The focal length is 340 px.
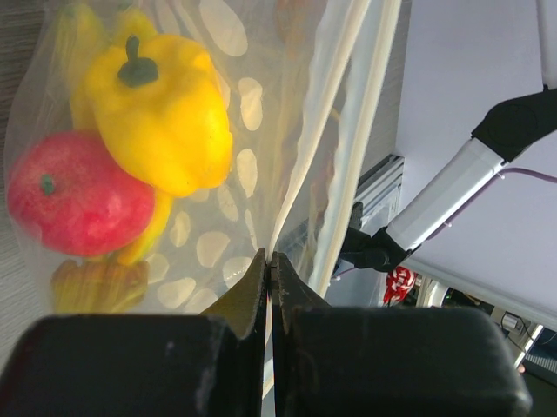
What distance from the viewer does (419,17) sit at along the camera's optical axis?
2.118 ft

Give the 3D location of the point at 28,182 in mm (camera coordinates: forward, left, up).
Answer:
(197, 146, 16)

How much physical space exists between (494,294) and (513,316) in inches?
6.54

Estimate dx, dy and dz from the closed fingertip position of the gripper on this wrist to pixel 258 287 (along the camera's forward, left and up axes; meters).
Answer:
(-0.051, 0.003, -0.004)

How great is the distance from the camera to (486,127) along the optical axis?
43.5cm

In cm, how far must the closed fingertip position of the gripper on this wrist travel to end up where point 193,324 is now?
11.6

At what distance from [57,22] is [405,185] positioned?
0.789m

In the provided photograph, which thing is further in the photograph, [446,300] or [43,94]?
[446,300]

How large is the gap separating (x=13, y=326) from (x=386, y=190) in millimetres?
721

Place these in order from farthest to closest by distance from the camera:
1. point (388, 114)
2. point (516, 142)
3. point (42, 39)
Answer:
point (388, 114), point (516, 142), point (42, 39)

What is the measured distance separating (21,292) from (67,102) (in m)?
0.160

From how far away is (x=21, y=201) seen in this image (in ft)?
0.648

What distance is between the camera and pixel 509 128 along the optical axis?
0.415 meters

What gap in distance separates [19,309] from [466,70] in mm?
762

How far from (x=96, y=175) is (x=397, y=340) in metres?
0.215

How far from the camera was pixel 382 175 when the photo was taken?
2.495 feet

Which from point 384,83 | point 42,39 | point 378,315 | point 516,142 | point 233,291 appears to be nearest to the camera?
point 378,315

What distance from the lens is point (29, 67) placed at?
224mm

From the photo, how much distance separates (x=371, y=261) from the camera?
574mm

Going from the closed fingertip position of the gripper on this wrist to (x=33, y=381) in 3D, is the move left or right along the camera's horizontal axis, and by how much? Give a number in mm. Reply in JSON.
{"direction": "left", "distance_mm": 18}

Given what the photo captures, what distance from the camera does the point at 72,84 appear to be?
0.223 metres

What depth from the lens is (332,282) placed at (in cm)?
73.3

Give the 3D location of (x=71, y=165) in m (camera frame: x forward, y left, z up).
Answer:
(0.203, 0.124, 0.027)

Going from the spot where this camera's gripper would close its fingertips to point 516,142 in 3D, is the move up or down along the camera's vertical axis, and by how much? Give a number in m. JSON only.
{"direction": "up", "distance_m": 0.102}

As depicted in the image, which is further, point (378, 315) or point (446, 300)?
point (446, 300)

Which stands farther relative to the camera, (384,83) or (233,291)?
(384,83)

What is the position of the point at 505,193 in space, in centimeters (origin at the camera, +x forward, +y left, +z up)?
(70.8, -47.3, 3.6)
